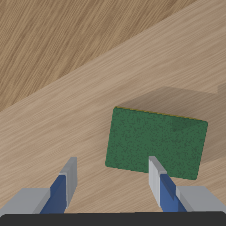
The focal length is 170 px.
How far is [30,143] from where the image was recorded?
23.7 cm

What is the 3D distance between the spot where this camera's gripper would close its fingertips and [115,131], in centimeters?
5.5

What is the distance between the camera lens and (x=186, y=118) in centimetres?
19.7

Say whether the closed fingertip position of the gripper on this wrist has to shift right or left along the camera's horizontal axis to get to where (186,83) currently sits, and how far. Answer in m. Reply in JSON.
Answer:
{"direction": "right", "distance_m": 0.097}

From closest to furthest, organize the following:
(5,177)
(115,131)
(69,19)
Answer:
(115,131), (69,19), (5,177)

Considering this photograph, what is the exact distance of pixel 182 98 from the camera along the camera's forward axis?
0.23 m

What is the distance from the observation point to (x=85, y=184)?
9.50 inches

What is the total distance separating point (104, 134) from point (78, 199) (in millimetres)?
102

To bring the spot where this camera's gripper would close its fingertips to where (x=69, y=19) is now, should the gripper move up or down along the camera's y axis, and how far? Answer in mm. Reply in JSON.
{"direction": "up", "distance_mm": 173}

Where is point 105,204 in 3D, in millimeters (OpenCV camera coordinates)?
(-11, 129, 243)

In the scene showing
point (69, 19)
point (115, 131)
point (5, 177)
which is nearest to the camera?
point (115, 131)

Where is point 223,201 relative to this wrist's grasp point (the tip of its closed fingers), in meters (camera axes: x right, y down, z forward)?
(0.154, 0.072, 0.084)

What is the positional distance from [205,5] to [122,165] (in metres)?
0.22

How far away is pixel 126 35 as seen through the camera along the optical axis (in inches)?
8.70

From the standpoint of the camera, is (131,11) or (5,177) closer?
(131,11)

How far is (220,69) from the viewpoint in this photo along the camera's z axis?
0.729 ft

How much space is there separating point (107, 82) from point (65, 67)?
59 mm

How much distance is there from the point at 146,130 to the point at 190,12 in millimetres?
159

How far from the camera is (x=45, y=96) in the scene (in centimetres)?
23.1

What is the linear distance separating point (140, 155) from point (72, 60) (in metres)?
0.15

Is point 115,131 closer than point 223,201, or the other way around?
point 115,131

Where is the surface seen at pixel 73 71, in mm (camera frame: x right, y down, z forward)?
(-53, -54, 227)

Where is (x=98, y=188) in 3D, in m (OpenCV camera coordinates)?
(-0.020, 0.107, 0.241)

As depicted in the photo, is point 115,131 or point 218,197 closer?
point 115,131

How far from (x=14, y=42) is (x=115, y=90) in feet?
0.48

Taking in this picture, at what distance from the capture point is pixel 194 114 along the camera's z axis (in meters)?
0.23

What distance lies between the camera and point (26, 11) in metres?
0.22
